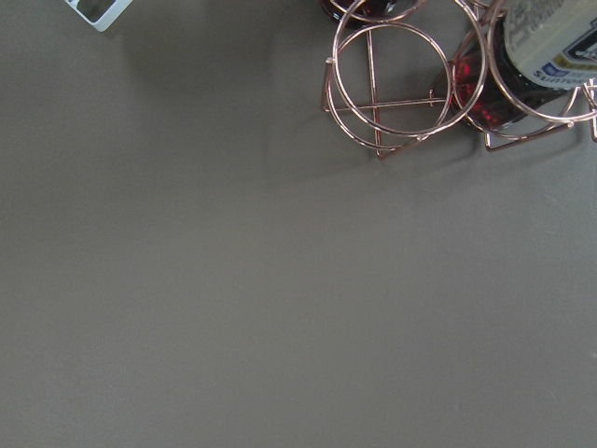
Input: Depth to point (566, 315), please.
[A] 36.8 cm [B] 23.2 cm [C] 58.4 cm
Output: [A]
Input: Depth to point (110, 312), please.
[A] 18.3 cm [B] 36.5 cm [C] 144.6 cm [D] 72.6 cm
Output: [B]
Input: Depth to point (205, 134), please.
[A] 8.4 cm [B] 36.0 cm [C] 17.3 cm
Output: [B]
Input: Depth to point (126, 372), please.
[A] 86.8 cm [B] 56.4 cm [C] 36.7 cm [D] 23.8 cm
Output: [C]
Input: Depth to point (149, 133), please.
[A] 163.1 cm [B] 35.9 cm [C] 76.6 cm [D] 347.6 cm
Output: [B]
